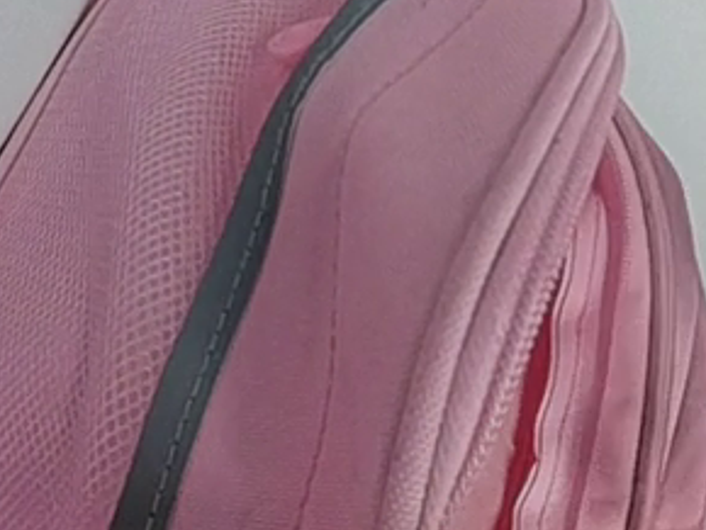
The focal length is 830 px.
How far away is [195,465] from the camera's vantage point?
0.140 meters

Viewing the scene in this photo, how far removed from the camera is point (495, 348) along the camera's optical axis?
0.321 feet

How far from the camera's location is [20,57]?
0.191 meters

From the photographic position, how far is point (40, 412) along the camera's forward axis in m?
0.155

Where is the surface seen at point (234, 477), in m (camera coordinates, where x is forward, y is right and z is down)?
(0.138, -0.020, 0.036)

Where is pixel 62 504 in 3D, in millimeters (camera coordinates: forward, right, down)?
(146, -54, 46)

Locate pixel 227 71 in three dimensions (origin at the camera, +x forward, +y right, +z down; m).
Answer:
(0.174, -0.027, -0.041)

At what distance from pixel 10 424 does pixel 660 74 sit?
1.174ft

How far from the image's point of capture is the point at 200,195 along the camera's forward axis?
16.2 cm

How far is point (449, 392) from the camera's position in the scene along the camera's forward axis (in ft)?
0.305

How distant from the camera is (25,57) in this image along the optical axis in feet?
0.628

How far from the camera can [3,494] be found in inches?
5.82

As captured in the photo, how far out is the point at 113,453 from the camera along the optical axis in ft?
0.479
